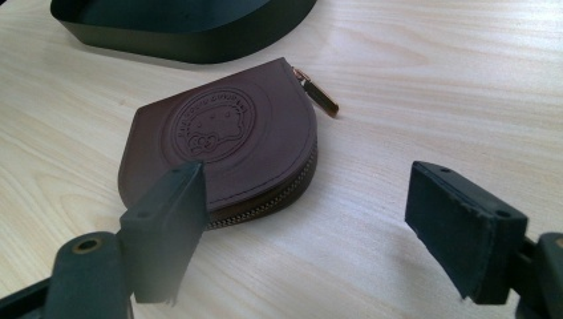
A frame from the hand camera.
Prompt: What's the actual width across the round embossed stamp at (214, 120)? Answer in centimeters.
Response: 4.8 cm

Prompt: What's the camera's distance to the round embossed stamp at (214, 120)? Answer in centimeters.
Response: 15.5 cm

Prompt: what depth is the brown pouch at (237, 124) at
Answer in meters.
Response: 0.150 m

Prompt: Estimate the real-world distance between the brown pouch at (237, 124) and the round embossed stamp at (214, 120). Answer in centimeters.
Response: 1.4 cm

